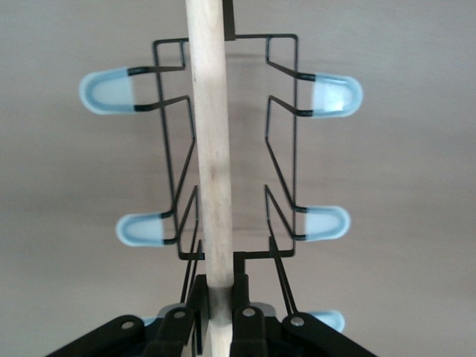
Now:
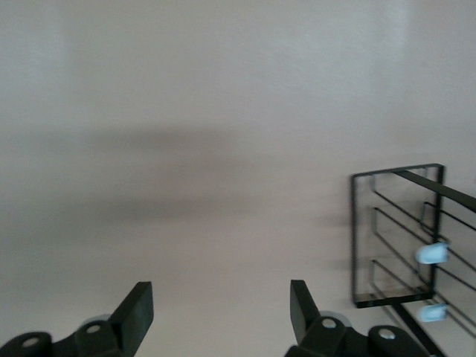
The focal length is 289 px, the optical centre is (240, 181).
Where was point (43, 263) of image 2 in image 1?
[122, 200]
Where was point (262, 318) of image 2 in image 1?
[337, 283]
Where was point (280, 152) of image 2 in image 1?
[397, 105]
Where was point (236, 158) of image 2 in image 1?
hidden
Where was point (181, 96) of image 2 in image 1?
[305, 28]
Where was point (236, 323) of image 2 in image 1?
[308, 286]
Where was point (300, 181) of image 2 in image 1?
[411, 141]
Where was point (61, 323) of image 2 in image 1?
[130, 265]
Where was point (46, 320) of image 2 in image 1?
[116, 260]
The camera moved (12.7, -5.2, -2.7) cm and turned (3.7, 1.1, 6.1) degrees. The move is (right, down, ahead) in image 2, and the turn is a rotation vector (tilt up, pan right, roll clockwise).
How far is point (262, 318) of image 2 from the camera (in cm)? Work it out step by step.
In image 1: (337, 283)
Lens distortion: small
With the camera's turn undone = (337, 283) rotated by (-3.7, -1.1, -6.1) degrees = (345, 293)
Disparity in x = 345 - 262 = 83 px
Pixels from centre = 345 - 240 = 105 px
Depth = (focal length * move right - pixels from centre * move ahead) / disparity = (289 * 12.7 - 105 * (-2.7)) / 83 = (3670.3 - (-283.5)) / 83 = 3953.8 / 83 = 47.6 cm
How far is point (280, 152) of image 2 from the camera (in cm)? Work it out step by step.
In image 1: (397, 105)
Lens distortion: small
With the camera's turn undone = (397, 105) rotated by (-3.7, -1.1, -6.1) degrees = (380, 110)
Disparity in x = 380 - 280 = 100 px
Pixels from centre = 380 - 240 = 140 px
Depth = (focal length * move right - pixels from centre * move ahead) / disparity = (289 * 12.7 - 140 * (-2.7)) / 100 = (3670.3 - (-378)) / 100 = 4048.3 / 100 = 40.5 cm
